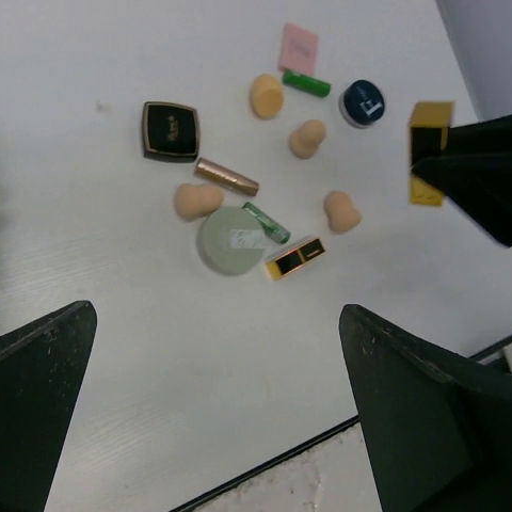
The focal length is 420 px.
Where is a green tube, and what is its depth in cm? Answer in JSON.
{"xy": [292, 79], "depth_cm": 55.8}
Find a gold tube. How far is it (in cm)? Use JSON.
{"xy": [207, 170], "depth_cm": 48.6}
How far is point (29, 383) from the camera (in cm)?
10.3
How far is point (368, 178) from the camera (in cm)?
59.3
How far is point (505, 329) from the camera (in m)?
0.64
